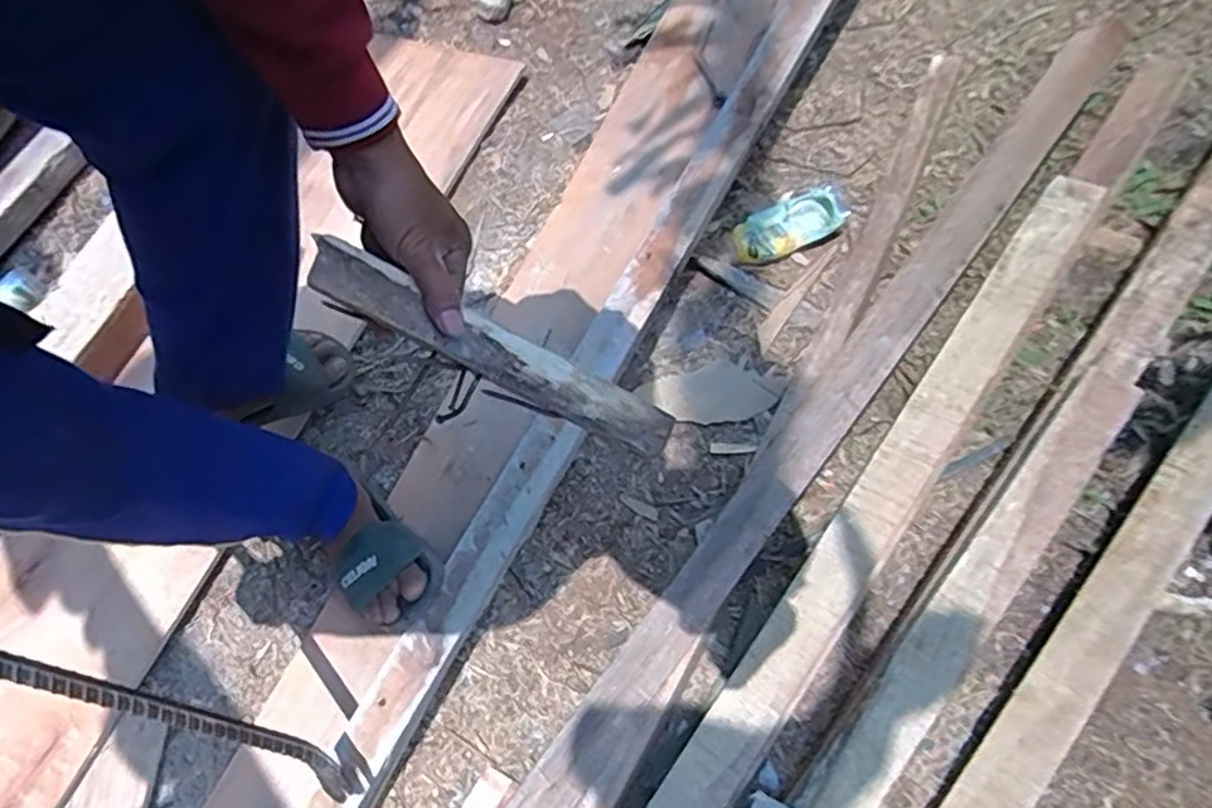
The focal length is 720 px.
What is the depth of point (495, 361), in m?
0.506
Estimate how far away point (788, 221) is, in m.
0.970
